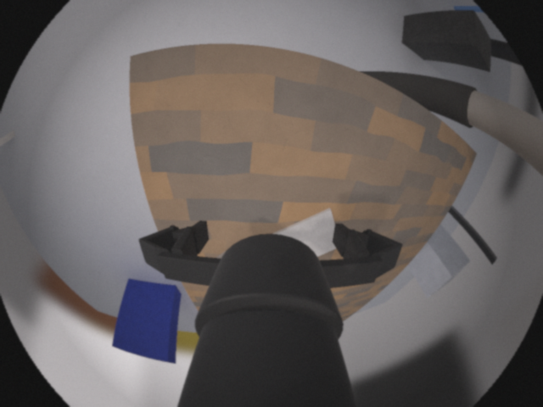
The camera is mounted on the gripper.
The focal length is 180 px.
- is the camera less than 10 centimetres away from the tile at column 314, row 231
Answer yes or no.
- No
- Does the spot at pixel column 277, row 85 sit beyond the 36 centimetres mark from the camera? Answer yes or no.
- No
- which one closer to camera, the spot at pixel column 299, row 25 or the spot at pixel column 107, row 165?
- The spot at pixel column 299, row 25
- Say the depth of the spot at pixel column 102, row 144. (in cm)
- ~75.6 centimetres
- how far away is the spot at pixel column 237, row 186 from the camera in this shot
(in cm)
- ~21.2 centimetres
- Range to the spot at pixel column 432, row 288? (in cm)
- ~69.2 centimetres
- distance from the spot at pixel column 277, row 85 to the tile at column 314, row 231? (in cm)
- ~21.6 centimetres
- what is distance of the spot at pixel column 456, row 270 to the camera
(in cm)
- ~60.2 centimetres
